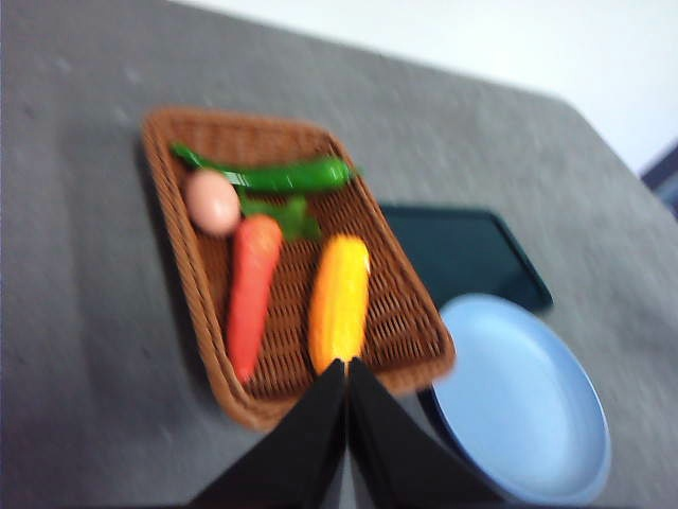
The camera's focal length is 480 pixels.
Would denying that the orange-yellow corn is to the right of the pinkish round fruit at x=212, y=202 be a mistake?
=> Yes
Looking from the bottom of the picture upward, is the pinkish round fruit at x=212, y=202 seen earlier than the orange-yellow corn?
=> No
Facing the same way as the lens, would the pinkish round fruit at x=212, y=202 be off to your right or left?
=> Left
